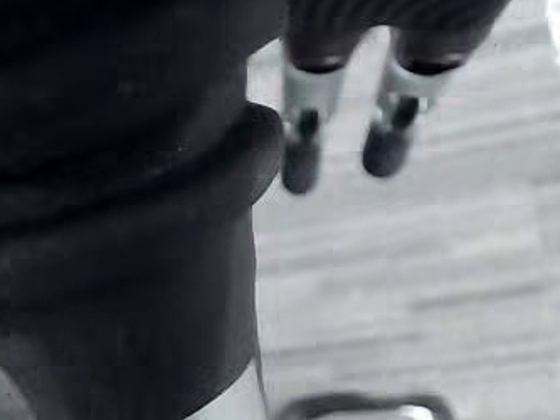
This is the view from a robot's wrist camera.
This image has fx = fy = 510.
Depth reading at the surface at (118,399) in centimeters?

~7.5cm.

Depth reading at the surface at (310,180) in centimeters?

~17.8cm.

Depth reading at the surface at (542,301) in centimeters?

~54.9cm.

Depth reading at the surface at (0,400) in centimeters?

~62.9cm.

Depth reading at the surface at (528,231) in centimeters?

~56.5cm.

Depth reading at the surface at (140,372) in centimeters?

~7.4cm.

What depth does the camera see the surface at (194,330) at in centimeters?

~7.5cm.

